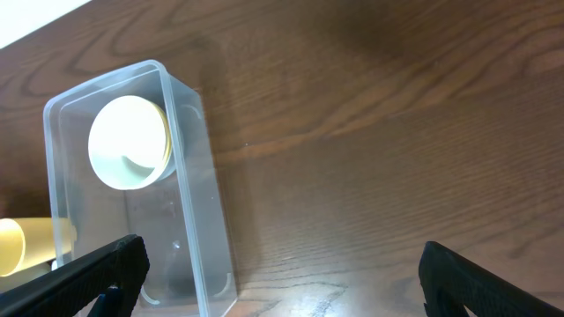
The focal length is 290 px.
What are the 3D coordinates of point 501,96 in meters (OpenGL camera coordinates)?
(0.241, 0.066, -0.306)

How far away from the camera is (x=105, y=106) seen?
1.158ft

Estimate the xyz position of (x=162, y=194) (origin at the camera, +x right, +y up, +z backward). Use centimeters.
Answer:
(-16.9, -5.3, -41.3)

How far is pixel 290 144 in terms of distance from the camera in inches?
14.45

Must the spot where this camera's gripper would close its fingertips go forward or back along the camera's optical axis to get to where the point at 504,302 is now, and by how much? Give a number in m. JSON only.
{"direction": "back", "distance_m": 0.037}

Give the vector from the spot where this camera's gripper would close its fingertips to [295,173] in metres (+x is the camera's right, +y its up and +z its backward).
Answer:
(0.021, 0.015, -0.268)

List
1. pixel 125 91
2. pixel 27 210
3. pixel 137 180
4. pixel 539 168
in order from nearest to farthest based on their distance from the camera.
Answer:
1. pixel 539 168
2. pixel 125 91
3. pixel 137 180
4. pixel 27 210

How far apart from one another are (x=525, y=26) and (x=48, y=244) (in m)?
0.650

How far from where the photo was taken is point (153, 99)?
363 mm

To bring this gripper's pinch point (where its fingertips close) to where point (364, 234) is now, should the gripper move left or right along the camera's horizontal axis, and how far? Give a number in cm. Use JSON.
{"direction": "right", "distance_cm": 10.0}

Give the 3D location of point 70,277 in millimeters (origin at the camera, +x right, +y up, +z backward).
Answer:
(-51, -29, -69)

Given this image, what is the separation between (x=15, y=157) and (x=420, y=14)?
26.74 inches

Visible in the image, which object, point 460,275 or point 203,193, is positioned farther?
point 203,193

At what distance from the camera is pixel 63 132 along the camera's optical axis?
364mm

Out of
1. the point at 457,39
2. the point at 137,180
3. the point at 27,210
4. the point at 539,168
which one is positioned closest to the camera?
the point at 539,168

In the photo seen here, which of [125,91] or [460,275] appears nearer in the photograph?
[460,275]

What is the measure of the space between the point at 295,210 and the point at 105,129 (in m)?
0.264

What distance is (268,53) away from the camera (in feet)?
1.259

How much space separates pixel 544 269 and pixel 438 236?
9.8 centimetres

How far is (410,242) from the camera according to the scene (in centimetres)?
32.1

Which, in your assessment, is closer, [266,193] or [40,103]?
[266,193]

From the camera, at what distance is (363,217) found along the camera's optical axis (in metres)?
0.336

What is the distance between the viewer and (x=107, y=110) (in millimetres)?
355

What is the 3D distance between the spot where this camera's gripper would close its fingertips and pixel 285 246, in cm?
27.6

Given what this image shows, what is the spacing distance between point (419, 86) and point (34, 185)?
24.25 inches

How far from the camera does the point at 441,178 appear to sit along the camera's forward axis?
0.317 meters

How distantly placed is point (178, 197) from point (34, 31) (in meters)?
0.423
